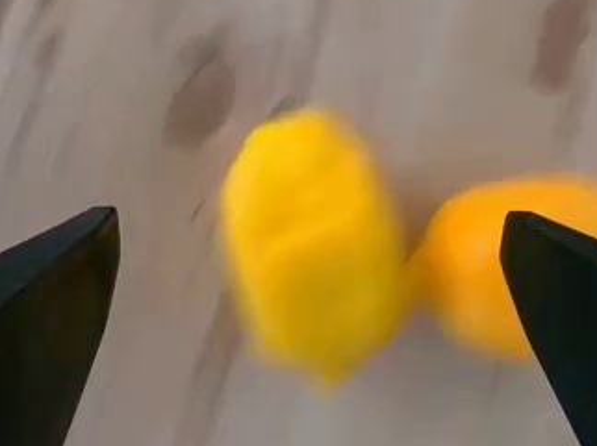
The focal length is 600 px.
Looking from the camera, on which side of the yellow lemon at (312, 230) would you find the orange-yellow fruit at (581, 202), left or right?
right
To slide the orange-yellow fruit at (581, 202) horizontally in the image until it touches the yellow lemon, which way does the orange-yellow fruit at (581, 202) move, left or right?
left
